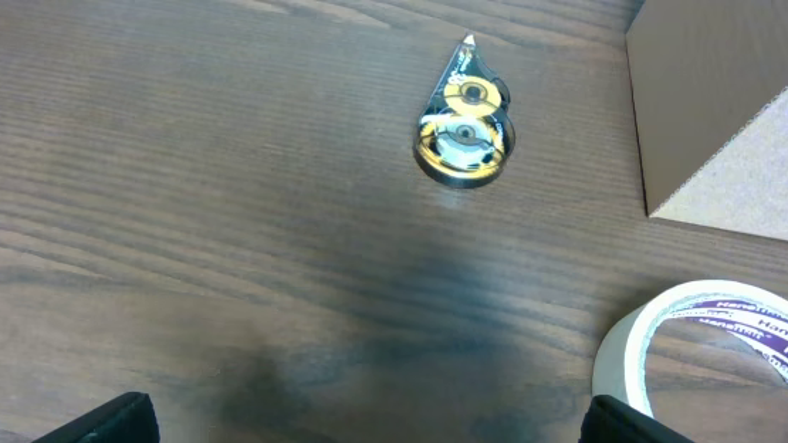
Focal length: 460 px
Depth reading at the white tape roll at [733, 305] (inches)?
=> Approx. 6.9in.
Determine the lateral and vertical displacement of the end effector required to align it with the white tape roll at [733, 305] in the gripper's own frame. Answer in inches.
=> 5.6in right; 0.9in down.
